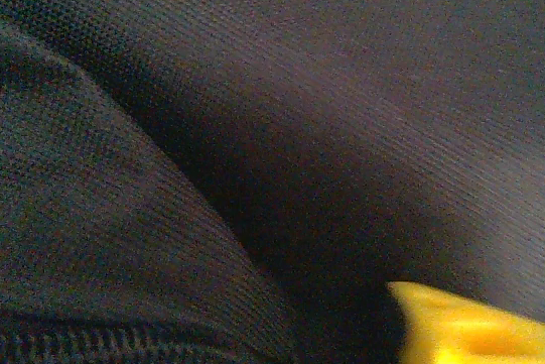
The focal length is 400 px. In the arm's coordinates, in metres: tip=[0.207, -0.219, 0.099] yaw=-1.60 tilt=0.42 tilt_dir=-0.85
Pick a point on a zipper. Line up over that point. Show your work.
Zipper: at (93, 346)
Going straight down, the gripper lands at: (282, 287)
Error right in the image ≈ -0.040 m
Error up in the image ≈ 0.009 m (measured in the arm's xy plane; from this camera angle, the point appears below the landing spot)
Image right, in the arm's axes = (cos(yaw), sin(yaw)) = (cos(-1.60), sin(-1.60)) = (-0.029, -1.000)
Image up, in the arm's axes = (-sin(yaw), cos(yaw)) = (1.000, -0.029)
Move = error right × image right + error up × image up = -0.040 × (-0.029, -1.000) + 0.009 × (1.000, -0.029) = (0.010, 0.040) m
New position = tip + move = (0.207, -0.219) + (0.010, 0.040) = (0.217, -0.179) m
Length of the move = √(0.010² + 0.040²) = 0.041 m
Lined up to begin with (within 0.02 m)? 0.041 ≥ 0.02, so no
